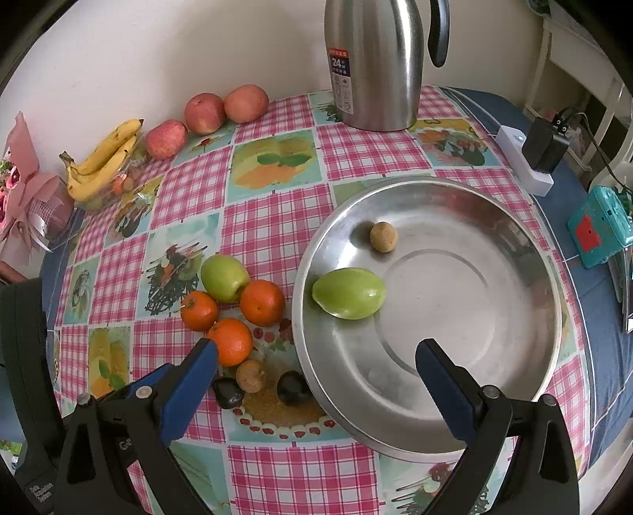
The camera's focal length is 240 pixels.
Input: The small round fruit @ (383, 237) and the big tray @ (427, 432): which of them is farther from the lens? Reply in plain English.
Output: For the small round fruit @ (383, 237) versus the big tray @ (427, 432), the deeper object is the small round fruit.
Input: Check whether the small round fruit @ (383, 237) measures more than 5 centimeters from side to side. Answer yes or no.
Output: no
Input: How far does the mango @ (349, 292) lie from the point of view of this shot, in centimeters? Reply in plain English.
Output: The estimated depth of the mango @ (349, 292) from the camera is 16.7 centimeters.
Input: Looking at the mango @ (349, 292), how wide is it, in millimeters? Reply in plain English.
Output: A grasp on the mango @ (349, 292) requires a jaw opening of about 38 millimeters.
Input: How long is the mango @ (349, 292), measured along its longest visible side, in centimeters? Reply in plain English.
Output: The true length of the mango @ (349, 292), not its pixel size, is 5.4 centimeters.
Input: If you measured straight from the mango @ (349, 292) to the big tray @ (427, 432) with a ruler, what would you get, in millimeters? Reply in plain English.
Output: Between the mango @ (349, 292) and the big tray @ (427, 432), the distance is 125 millimeters.
